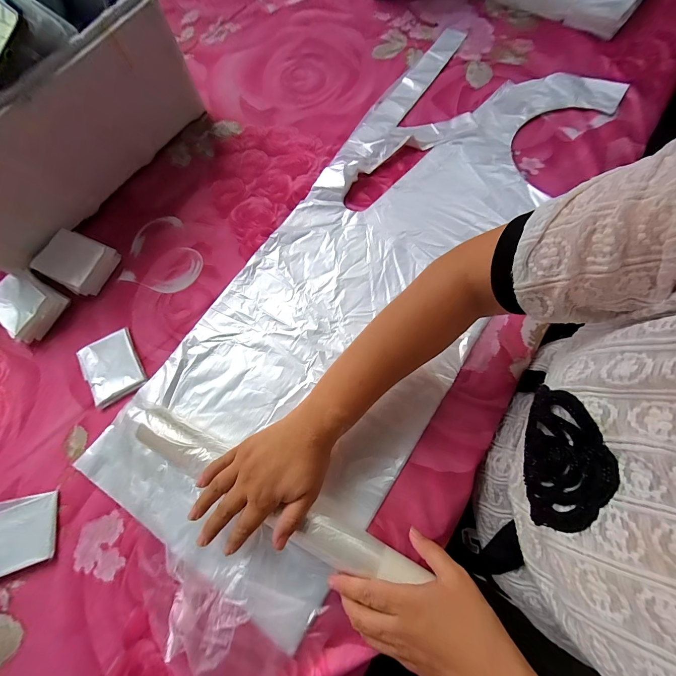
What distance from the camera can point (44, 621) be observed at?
12.08 inches

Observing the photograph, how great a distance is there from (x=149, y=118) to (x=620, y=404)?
631 mm

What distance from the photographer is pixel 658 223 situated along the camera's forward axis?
0.565 ft

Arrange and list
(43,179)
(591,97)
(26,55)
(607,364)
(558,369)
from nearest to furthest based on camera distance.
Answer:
(607,364) → (558,369) → (26,55) → (43,179) → (591,97)

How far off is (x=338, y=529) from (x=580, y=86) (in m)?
0.705

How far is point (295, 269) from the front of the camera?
16.43 inches

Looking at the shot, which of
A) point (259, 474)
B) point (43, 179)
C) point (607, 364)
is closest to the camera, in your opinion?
point (607, 364)

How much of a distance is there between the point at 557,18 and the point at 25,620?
3.563ft

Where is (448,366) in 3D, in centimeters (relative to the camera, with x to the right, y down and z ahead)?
(13.1, 3.4, 36.5)

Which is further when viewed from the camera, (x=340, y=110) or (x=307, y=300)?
(x=340, y=110)

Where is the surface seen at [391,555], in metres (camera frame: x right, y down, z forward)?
(0.051, 0.205, 0.289)

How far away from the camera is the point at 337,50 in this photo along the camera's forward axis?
0.543 meters

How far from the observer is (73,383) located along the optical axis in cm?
38.7

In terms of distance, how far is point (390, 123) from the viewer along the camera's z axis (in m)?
0.483

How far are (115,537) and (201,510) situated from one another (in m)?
0.119

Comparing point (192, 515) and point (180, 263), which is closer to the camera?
point (192, 515)

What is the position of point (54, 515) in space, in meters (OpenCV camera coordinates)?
(-0.310, 0.194, 0.336)

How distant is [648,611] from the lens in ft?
0.520

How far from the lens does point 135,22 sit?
37.0 centimetres

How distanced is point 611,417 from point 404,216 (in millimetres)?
331

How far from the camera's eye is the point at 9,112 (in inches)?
13.07

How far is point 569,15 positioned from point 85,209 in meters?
0.827

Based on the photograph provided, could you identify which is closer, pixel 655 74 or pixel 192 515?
pixel 192 515
